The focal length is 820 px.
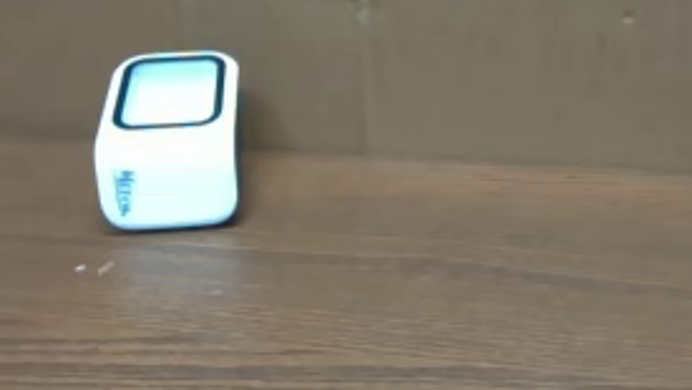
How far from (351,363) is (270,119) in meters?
0.297

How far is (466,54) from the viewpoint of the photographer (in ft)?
1.960

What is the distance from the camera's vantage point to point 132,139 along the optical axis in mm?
538

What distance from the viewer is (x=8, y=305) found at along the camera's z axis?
19.13 inches

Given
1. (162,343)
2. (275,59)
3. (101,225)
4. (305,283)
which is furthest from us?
(275,59)

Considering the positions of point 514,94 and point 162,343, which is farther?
point 514,94

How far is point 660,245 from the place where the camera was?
50.4cm

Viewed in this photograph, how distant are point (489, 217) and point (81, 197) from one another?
297 millimetres

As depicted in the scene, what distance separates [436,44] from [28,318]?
33.0cm

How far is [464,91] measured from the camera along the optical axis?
0.610 m

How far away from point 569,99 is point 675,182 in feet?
0.324

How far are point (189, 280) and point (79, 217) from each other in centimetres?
13.1

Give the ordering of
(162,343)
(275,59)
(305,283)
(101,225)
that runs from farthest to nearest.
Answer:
(275,59), (101,225), (305,283), (162,343)

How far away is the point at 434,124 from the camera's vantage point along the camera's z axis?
628 millimetres

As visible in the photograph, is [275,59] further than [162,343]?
Yes

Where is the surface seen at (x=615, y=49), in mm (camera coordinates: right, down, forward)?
(191, -103, 565)

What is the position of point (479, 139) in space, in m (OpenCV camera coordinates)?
(0.104, -0.043, 0.622)

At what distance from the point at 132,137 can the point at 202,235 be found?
0.078 metres

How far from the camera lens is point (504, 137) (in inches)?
24.23

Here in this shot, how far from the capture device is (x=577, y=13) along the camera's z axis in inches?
22.13

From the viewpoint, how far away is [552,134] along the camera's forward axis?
1.984 ft

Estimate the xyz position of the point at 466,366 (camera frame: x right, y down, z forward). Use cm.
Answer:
(6.1, 8.6, 40.6)
